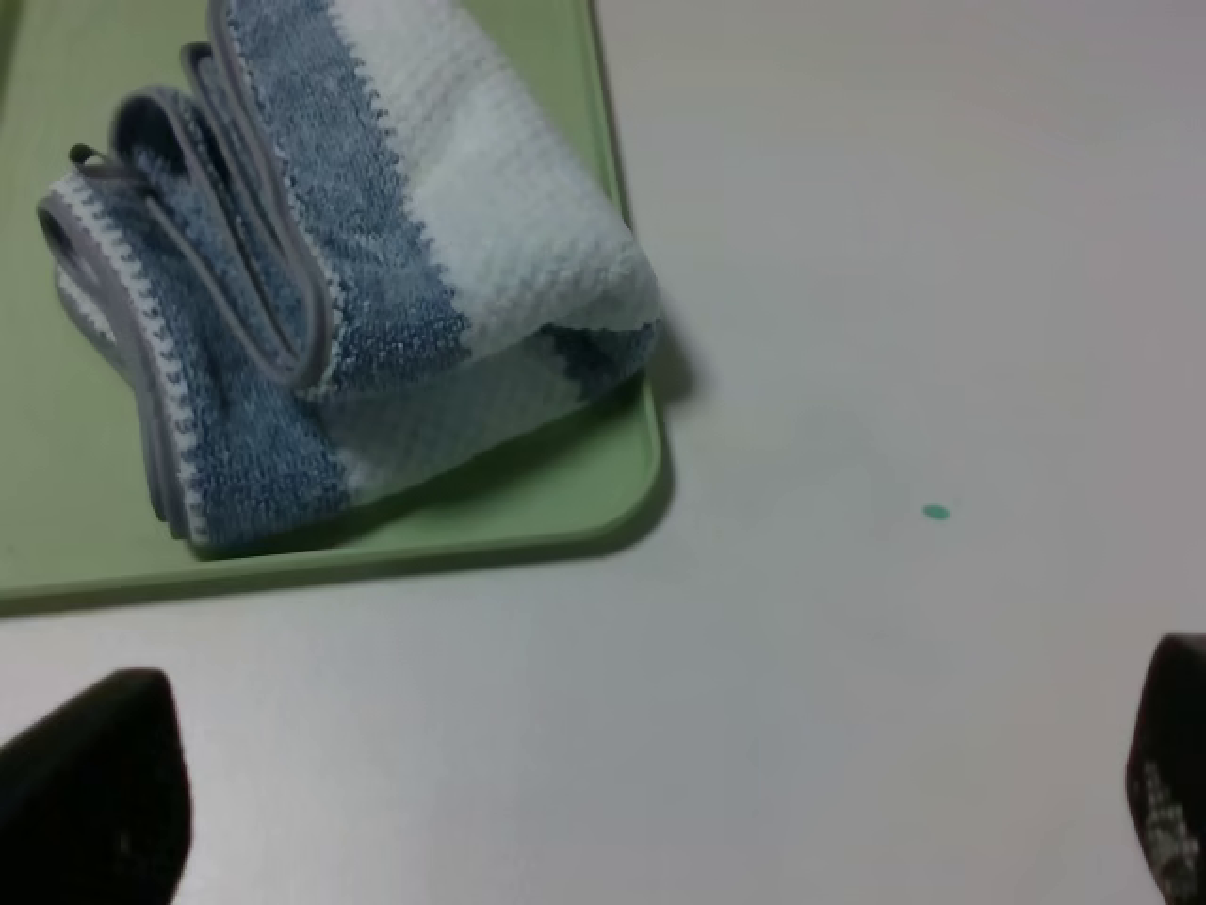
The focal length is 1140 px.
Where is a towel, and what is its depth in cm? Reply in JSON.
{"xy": [358, 283], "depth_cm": 34.4}
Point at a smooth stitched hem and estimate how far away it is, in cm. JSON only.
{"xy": [287, 229], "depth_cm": 36.1}
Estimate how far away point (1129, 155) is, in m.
0.481
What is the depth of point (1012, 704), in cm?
36.1
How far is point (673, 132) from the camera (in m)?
0.488
